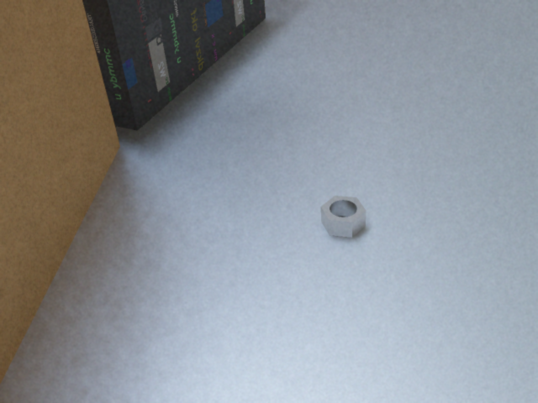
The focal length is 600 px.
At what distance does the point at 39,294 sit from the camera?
0.592ft

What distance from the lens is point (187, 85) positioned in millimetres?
284

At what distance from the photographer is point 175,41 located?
267 mm

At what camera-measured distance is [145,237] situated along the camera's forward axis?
0.202 meters

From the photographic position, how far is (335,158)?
232 millimetres

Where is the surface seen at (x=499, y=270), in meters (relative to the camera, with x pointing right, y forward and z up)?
(0.069, 0.180, -0.021)

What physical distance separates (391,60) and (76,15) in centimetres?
15.3

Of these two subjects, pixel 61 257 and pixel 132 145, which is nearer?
pixel 61 257

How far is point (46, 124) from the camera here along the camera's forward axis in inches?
7.29

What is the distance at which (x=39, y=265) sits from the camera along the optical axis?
7.12 inches

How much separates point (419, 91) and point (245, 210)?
0.108 meters

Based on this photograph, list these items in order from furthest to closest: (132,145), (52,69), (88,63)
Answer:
1. (132,145)
2. (88,63)
3. (52,69)

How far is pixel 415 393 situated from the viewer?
14.9 cm

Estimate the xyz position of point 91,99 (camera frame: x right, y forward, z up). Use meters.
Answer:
(-0.064, 0.219, 0.037)

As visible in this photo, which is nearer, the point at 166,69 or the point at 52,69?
the point at 52,69

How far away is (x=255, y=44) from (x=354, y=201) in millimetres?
149

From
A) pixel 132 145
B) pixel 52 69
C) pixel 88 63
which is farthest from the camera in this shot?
pixel 132 145

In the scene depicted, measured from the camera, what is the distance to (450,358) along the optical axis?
0.157 m

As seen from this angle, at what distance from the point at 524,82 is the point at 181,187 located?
0.160 meters

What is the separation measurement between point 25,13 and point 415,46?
0.196 m

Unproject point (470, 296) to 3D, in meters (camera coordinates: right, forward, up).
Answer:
(0.058, 0.173, -0.027)

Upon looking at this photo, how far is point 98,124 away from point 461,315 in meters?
0.144

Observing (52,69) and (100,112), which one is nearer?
(52,69)
